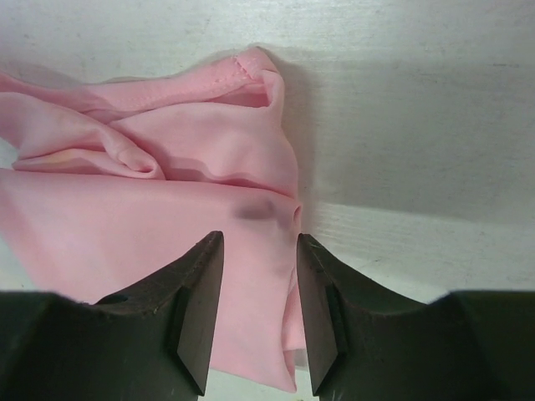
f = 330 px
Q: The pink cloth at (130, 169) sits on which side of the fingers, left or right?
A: left
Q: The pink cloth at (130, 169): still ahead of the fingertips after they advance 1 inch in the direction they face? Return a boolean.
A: true
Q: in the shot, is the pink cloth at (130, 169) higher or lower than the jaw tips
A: higher
